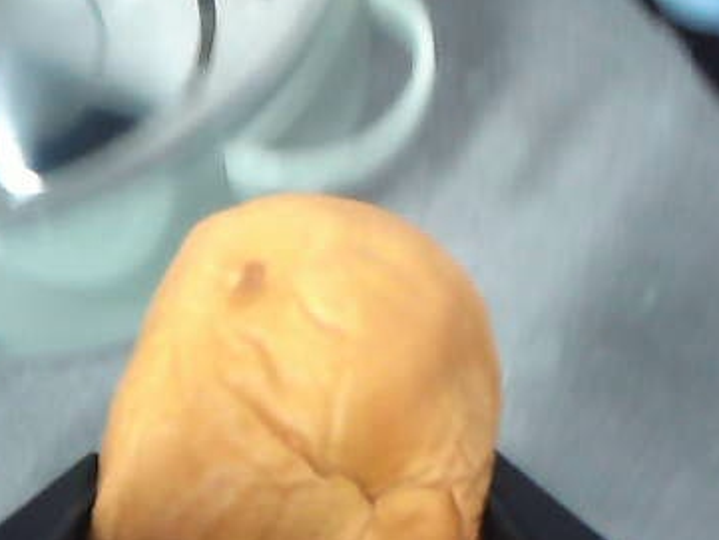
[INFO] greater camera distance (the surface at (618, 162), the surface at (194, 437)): The surface at (618, 162)
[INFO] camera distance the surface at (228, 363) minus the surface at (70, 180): -120 mm
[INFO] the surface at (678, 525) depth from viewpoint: 328 mm
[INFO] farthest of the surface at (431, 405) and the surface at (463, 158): The surface at (463, 158)
